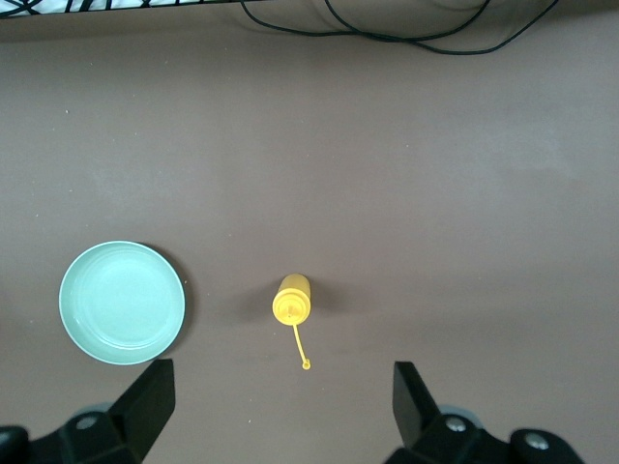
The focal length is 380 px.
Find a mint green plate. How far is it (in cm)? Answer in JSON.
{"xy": [121, 299], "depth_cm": 60.3}
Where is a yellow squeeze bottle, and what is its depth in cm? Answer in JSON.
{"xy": [291, 304], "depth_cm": 45.8}
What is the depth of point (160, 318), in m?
0.60
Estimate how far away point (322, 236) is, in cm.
60.5
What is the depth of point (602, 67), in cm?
59.0
